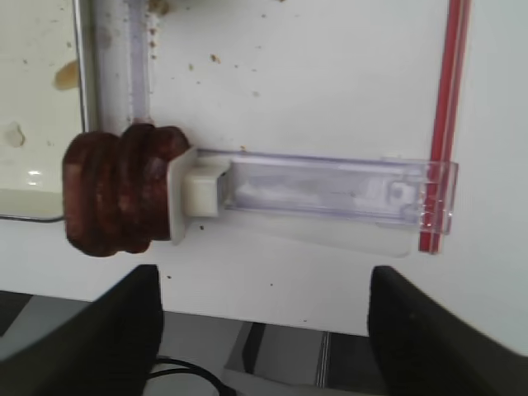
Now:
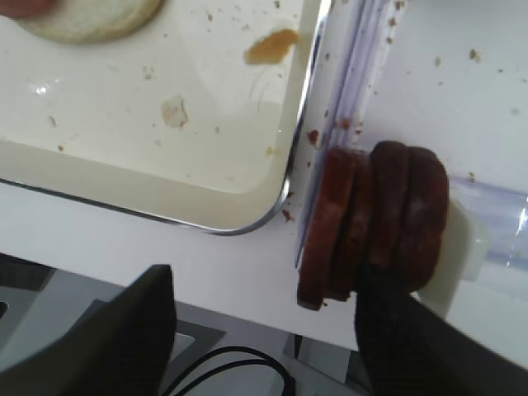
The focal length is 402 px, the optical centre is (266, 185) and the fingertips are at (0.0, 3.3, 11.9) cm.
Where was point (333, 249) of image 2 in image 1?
[86, 200]
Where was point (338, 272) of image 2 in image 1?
[101, 220]
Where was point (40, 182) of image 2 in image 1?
out of view
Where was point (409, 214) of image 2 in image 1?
[144, 169]
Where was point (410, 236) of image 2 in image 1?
[148, 185]
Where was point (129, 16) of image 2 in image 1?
out of view
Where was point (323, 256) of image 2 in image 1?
[73, 205]
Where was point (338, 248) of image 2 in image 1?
[91, 200]
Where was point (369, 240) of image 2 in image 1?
[115, 191]
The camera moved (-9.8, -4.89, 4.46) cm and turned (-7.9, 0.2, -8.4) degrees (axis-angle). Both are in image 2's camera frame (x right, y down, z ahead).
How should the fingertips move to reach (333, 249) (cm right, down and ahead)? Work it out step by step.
Same point in image 1: (86, 200)
Lens distortion: small
Corrected for the turn = (86, 200) rotated by (7.9, -0.2, 8.4) degrees = (87, 118)
Disparity in x = 87 - 333 = -246 px
Pixels from centre = 87 - 266 = -179 px
Depth = (focal length * move right - pixels from centre * move ahead) / disparity = (402 * (-9.8) - (-179) * 4.46) / (-246) = (-3939.6 - (-798.34)) / (-246) = -3141.26 / (-246) = 12.8 cm
Right of the camera = (x - centre x) * depth / focal length = (333 - 266) * 12.8 / 402 = 2.1 cm
Down from the camera = (y - centre y) * depth / focal length = (249 - 185) * 12.8 / 402 = 2.0 cm
Offset = (right, down, depth) - fingertips = (2.1, 2.0, 12.8) - (0.0, 3.3, 11.9) = (2.1, -1.3, 0.9) cm
If I closed now, would that point be between the fingertips? maybe
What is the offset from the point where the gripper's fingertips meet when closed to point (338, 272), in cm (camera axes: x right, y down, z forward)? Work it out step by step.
Same point in image 1: (101, 220)
Lens distortion: small
Corrected for the turn = (101, 220) rotated by (7.9, -0.2, 8.4) degrees = (100, 140)
Disparity in x = 100 - 338 = -238 px
Pixels from centre = 100 - 266 = -166 px
Depth = (focal length * move right - pixels from centre * move ahead) / disparity = (402 * (-9.8) - (-166) * 4.46) / (-238) = (-3939.6 - (-740.36)) / (-238) = -3199.24 / (-238) = 13.4 cm
Right of the camera = (x - centre x) * depth / focal length = (338 - 266) * 13.4 / 402 = 2.4 cm
Down from the camera = (y - centre y) * depth / focal length = (272 - 185) * 13.4 / 402 = 2.9 cm
Offset = (right, down, depth) - fingertips = (2.4, 2.9, 13.4) - (0.0, 3.3, 11.9) = (2.4, -0.4, 1.5) cm
If I closed now, would that point be between the fingertips? no
